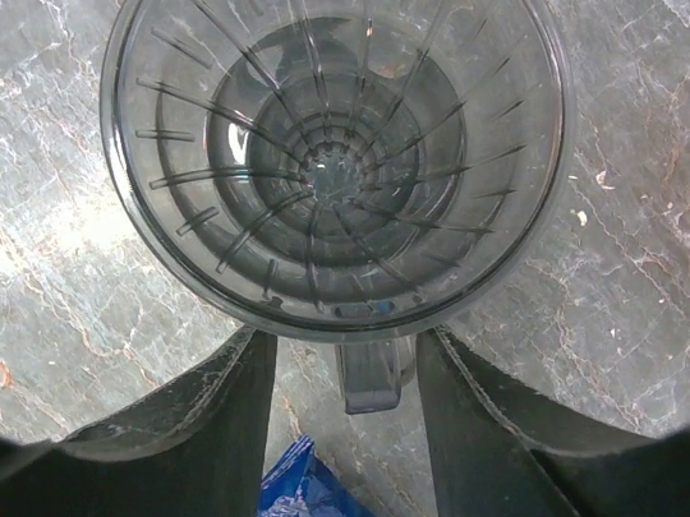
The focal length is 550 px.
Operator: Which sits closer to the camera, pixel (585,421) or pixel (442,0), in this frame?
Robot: Pixel (585,421) is the nearer one.
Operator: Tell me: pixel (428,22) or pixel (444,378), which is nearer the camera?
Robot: Pixel (444,378) is in front.
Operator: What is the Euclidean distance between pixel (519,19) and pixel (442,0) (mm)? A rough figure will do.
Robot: 20 millimeters
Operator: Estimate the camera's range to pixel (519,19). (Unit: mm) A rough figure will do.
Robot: Close to 124 millimeters.
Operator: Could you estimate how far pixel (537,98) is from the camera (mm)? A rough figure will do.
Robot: 127 millimeters or so.
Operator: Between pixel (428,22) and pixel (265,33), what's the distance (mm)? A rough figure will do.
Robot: Best guess: 42 millimeters.
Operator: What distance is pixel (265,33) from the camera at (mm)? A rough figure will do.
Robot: I'd say 142 millimeters.
